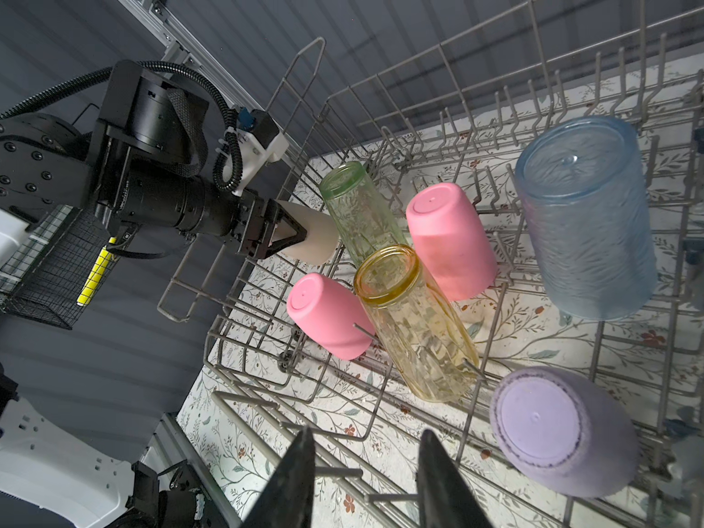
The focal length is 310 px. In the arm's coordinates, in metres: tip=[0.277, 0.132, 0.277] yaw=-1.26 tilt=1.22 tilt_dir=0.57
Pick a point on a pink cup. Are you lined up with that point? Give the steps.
Pink cup: at (450, 240)
Spot straight below the gripper: (542, 497)
Gap right in the picture ≈ 0.004 m
Gap up in the picture ≈ 0.186 m
Picture right, in the arm's axes = (cos(yaw), sin(yaw)) = (cos(-1.26), sin(-1.26)) = (0.306, -0.952)
Picture up, in the arm's axes = (-sin(yaw), cos(yaw)) = (0.952, 0.306)
Move = gap right · picture right + gap up · picture up = 0.004 · (0.306, -0.952) + 0.186 · (0.952, 0.306) = (0.178, 0.053) m
New position = tip + move = (0.277, 0.132) + (0.178, 0.053) = (0.455, 0.185) m
Length of the move = √(0.178² + 0.053²) = 0.186 m
Lined up (within 0.02 m)? 0.186 ≥ 0.02, so no
